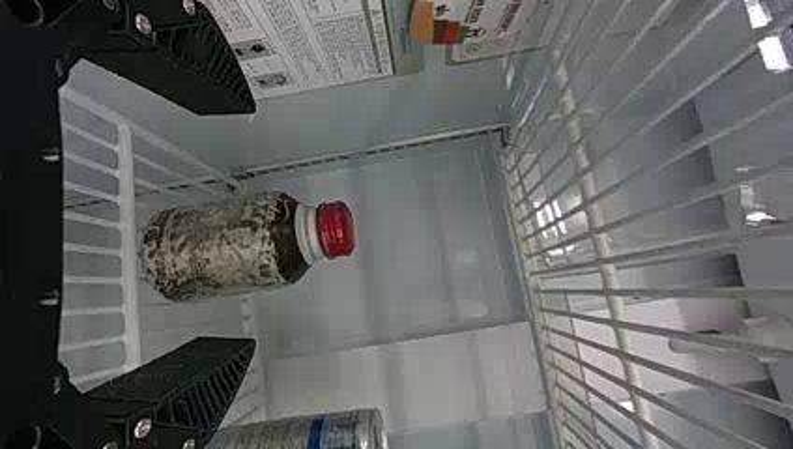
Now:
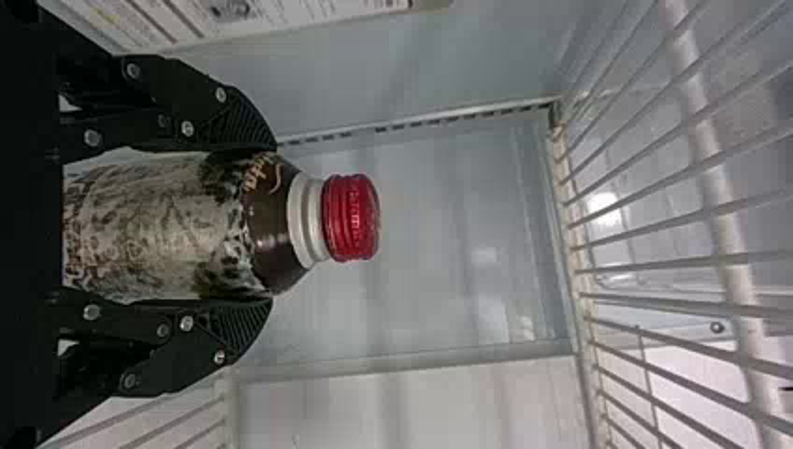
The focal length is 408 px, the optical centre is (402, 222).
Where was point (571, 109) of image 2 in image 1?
[515, 133]
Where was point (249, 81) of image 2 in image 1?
[276, 123]
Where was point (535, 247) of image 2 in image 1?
[497, 240]
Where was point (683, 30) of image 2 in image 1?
[566, 90]
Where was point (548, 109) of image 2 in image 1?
[500, 133]
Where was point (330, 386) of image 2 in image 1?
[338, 357]
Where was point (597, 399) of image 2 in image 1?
[547, 352]
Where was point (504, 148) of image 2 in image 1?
[468, 163]
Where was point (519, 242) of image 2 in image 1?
[483, 236]
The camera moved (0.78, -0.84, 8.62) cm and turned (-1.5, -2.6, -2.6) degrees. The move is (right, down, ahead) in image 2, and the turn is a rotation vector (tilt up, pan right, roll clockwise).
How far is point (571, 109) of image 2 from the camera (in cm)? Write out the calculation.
In image 1: (515, 133)
Lens distortion: small
Corrected for the turn = (515, 133) rotated by (1.5, 2.6, 2.6) degrees = (540, 126)
Parallax in x = 540 − 571 = -31 px
Pixels from centre = 540 − 402 = 138 px
Depth = (focal length × move right − pixels from centre × move ahead) / parallax = (408 × 0.78 − 138 × 8.62) / (-31) = (318.24 − 1189.56) / (-31) = -871.32 / (-31) = 28.1 cm
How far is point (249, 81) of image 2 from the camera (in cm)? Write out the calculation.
In image 1: (276, 123)
Lens distortion: small
Corrected for the turn = (276, 123) rotated by (1.5, 2.6, 2.6) degrees = (300, 108)
Parallax in x = 300 − 249 = 51 px
Pixels from centre = 300 − 402 = -102 px
Depth = (focal length × move right − pixels from centre × move ahead) / parallax = (408 × 0.78 − (-102) × 8.62) / 51 = (318.24 − (-879.24)) / 51 = 1197.48 / 51 = 23.5 cm
